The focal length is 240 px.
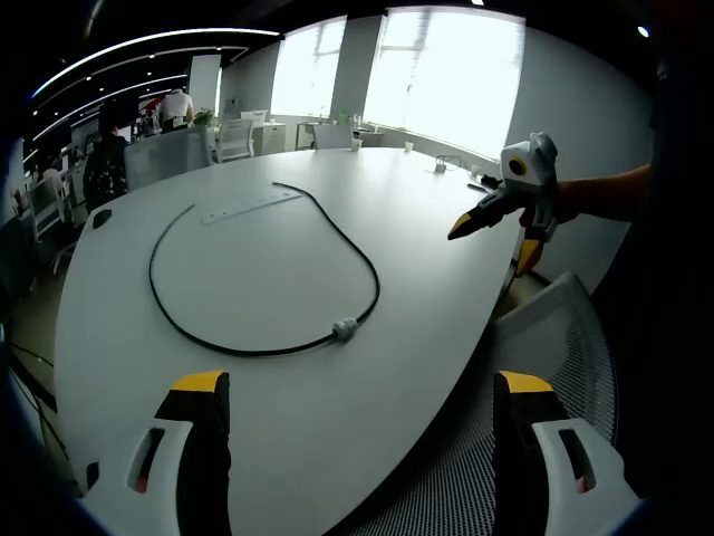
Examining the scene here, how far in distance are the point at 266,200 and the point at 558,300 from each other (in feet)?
2.275

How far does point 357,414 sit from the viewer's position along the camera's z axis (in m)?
0.220

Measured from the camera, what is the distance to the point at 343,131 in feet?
5.011

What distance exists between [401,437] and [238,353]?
211mm

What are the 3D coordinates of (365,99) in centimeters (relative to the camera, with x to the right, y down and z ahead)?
(5.7, -239.7, 268.2)

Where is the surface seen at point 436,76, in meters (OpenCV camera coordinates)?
(0.886, -2.286, 1.968)

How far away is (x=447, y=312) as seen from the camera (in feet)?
1.207

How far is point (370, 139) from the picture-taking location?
8.798ft

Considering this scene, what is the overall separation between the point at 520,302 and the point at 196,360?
219.4 centimetres

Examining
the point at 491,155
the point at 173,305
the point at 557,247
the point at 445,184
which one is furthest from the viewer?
the point at 491,155

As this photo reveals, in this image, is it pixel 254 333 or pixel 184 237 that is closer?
pixel 254 333

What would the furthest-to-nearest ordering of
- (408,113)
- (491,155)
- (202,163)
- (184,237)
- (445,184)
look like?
(408,113) > (491,155) > (445,184) > (202,163) > (184,237)

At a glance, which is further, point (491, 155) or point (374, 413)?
point (491, 155)

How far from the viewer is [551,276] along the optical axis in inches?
74.85

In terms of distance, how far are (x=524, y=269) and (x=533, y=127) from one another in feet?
7.961

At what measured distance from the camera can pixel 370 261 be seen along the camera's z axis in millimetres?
441

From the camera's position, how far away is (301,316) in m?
0.315

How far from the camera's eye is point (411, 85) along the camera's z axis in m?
2.221

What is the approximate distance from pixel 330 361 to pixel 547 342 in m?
0.281

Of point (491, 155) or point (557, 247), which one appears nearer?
point (557, 247)

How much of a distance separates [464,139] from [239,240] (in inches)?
104.28

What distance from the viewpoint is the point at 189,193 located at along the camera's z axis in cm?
59.7

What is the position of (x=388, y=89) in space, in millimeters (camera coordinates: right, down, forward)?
(362, -2385, 2428)
